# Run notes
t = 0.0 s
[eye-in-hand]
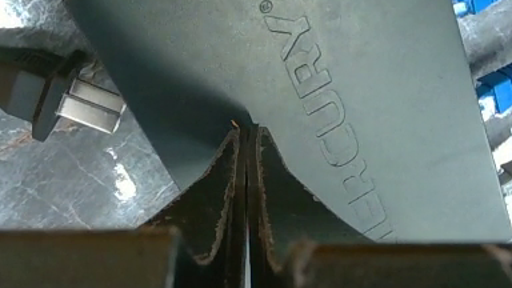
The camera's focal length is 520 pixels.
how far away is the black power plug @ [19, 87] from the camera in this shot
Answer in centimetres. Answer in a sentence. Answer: The image puts the black power plug @ [19, 87] at a depth of 13.0 cm.
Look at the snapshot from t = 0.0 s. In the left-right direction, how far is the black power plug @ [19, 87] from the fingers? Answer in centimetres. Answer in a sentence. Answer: The side-to-side move that centers the gripper on the black power plug @ [19, 87] is 5.7 cm to the left.
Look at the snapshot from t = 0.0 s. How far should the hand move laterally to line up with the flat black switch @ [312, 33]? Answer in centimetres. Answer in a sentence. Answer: The sideways correction needed to align the end effector with the flat black switch @ [312, 33] is 1.9 cm to the right.
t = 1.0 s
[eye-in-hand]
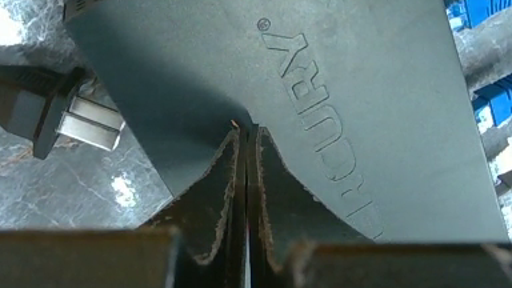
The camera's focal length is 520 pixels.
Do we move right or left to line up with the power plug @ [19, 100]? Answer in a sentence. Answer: For alignment with the power plug @ [19, 100], the direction of travel is left.
